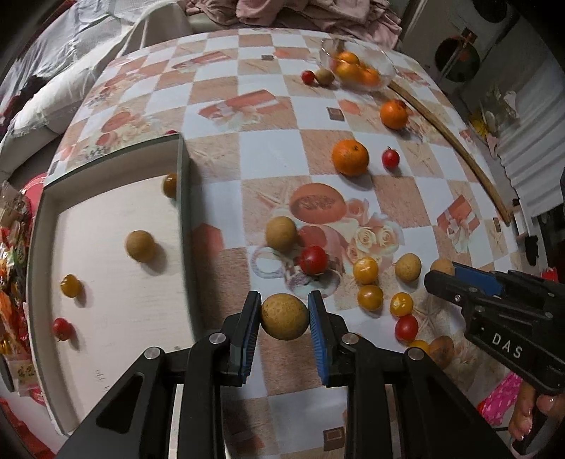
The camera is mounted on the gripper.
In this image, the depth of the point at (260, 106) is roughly 224 mm.
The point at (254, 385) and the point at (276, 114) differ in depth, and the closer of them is the point at (254, 385).
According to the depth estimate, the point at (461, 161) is 249 mm from the camera.
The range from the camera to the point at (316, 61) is 277 mm.
